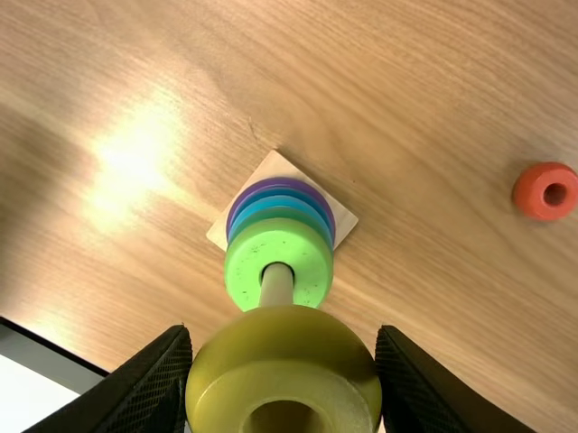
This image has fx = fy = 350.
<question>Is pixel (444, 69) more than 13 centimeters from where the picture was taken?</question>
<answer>yes</answer>
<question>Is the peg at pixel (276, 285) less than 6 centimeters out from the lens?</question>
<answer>no</answer>
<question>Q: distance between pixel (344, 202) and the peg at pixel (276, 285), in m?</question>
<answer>approx. 0.147 meters</answer>
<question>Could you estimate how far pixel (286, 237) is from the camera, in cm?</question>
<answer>approx. 16.1 centimeters</answer>
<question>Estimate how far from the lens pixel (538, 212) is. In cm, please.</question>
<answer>approx. 25.7 centimeters</answer>
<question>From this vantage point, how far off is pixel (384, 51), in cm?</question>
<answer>approx. 25.1 centimeters</answer>
